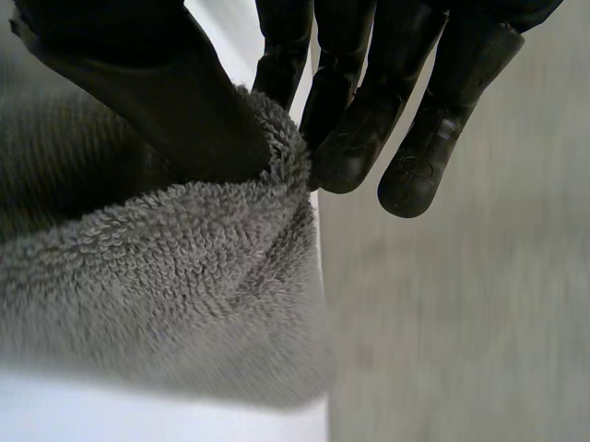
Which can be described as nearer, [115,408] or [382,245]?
[115,408]

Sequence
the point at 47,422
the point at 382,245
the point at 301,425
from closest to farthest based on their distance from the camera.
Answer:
the point at 47,422 → the point at 301,425 → the point at 382,245

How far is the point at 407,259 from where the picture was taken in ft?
2.075

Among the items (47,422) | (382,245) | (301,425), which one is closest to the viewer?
(47,422)

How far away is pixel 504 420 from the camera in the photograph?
523 millimetres

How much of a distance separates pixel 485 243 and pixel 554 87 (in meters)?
0.300

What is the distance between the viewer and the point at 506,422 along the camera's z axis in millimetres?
522

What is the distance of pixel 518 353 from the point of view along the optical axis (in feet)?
1.765

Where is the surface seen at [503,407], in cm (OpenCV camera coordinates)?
(31.1, 27.9, 52.8)

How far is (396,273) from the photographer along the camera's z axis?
0.633 meters

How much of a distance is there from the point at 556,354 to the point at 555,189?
0.253m

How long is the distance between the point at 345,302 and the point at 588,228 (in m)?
0.394

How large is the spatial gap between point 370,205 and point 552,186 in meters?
0.293

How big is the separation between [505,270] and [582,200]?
158 mm

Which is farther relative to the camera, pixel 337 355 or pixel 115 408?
pixel 337 355

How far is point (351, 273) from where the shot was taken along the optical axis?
2.170ft

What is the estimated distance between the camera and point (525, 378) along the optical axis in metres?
0.528

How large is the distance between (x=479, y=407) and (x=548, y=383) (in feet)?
0.330

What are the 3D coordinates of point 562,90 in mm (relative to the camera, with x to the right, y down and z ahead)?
(461, -217, 612)

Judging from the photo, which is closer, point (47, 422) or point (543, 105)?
point (47, 422)

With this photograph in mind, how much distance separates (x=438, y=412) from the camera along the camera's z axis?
556 millimetres

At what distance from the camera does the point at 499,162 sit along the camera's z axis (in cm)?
61.8

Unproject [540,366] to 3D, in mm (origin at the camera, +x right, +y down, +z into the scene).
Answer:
(363, 216, 524)
